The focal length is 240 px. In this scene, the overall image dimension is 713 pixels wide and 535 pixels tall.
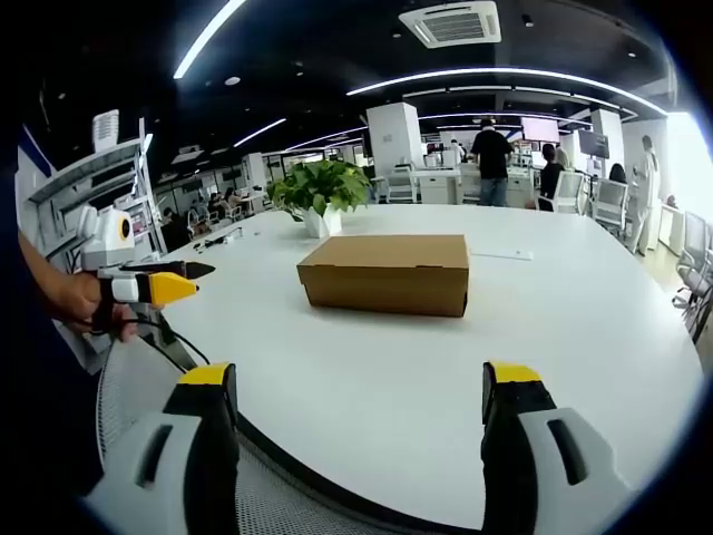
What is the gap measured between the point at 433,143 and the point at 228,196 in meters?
5.728

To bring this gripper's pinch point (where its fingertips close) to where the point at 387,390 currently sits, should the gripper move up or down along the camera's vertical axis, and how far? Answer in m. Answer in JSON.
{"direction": "down", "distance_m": 0.099}

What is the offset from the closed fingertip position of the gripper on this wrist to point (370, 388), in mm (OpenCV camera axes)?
(5, 99, 133)

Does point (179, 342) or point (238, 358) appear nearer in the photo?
point (238, 358)

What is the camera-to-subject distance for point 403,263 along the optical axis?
36.2cm

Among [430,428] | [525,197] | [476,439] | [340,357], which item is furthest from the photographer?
[525,197]

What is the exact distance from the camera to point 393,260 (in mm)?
382

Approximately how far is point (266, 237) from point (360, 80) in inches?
162.26

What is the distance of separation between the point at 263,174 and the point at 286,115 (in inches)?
67.98

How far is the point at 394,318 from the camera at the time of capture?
1.269 ft

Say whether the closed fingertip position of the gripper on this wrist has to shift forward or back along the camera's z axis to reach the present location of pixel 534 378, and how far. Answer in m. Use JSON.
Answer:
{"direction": "back", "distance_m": 0.065}

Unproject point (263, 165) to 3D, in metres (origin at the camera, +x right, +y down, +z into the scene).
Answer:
(-2.474, -2.585, 5.473)

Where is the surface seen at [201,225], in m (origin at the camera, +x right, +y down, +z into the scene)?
(-3.928, -0.949, 4.919)

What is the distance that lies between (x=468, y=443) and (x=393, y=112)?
614.0 cm

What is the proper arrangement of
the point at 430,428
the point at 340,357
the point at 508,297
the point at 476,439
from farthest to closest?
the point at 508,297, the point at 340,357, the point at 430,428, the point at 476,439

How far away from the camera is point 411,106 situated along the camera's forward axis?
4973mm

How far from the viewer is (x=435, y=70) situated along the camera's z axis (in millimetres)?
2897

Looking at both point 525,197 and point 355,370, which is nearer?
point 355,370

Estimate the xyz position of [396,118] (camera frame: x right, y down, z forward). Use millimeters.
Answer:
(945, -3530, 4900)

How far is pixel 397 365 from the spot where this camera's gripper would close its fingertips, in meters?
0.187

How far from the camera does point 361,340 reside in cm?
34.8

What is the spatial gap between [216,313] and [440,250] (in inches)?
19.96

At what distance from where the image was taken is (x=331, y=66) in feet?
9.075

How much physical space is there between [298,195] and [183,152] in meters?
6.072

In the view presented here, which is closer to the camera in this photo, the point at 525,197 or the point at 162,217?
the point at 525,197

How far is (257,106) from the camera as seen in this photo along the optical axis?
3.606m

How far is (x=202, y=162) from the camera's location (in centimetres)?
517.0
